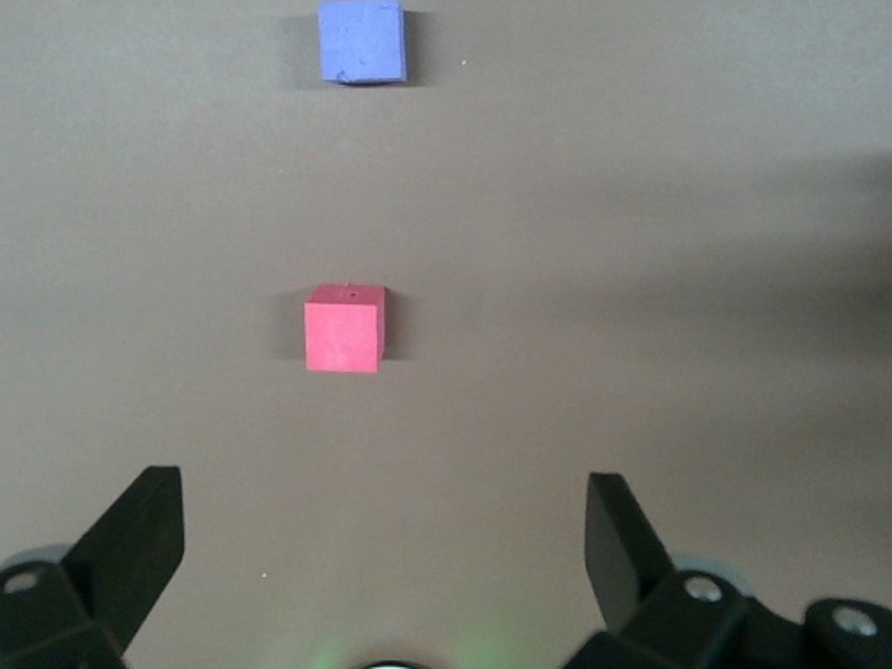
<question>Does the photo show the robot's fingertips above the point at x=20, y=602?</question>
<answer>Yes.</answer>
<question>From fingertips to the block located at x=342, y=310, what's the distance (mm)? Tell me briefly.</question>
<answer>About 404 mm.</answer>
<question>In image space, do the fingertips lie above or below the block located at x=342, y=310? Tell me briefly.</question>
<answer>The fingertips appear below the block located at x=342, y=310 in the photo.</answer>
